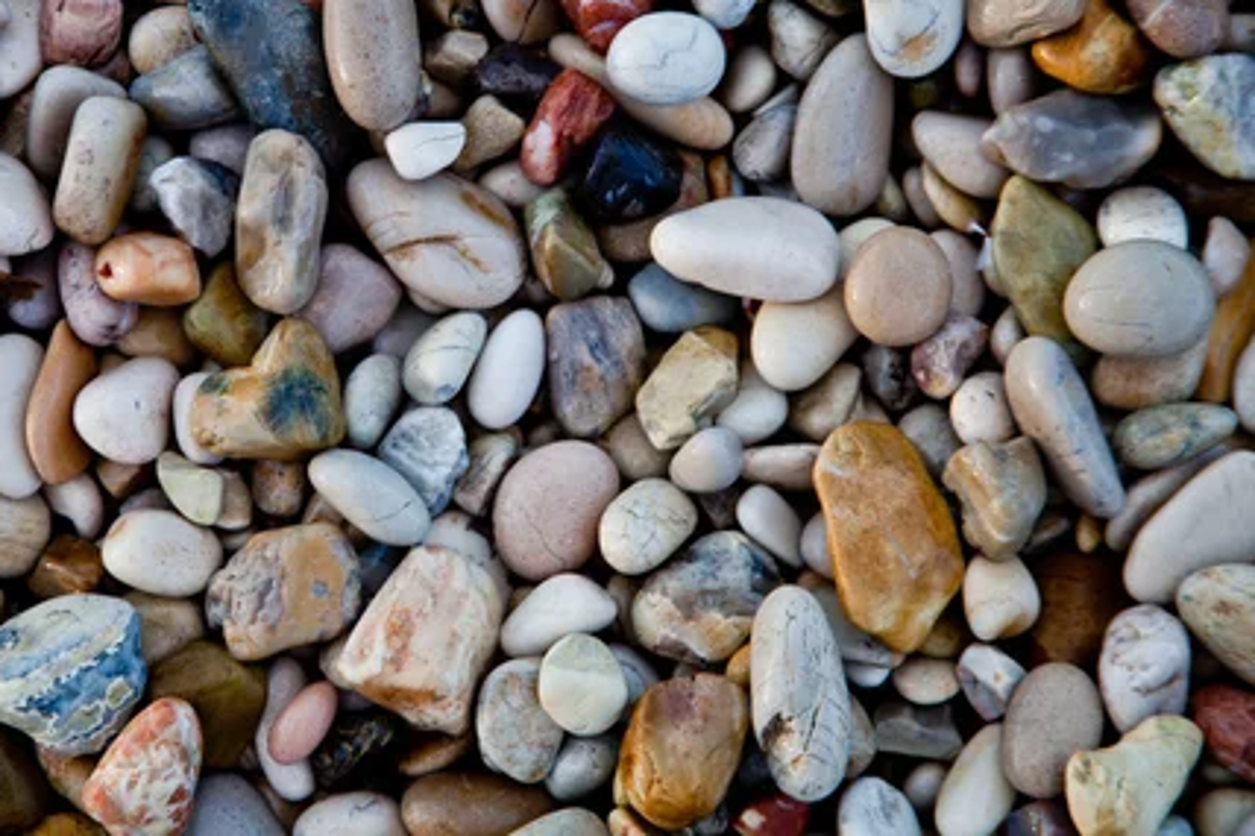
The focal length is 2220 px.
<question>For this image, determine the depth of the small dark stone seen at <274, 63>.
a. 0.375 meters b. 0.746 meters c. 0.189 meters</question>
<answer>a.</answer>
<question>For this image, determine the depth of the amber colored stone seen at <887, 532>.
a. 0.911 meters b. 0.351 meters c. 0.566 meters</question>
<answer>b.</answer>
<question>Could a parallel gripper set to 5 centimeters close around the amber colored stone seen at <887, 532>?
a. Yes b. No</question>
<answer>a.</answer>
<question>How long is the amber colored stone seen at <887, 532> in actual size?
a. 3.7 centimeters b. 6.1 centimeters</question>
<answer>a.</answer>
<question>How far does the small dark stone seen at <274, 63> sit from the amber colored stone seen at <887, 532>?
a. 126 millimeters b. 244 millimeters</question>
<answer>a.</answer>
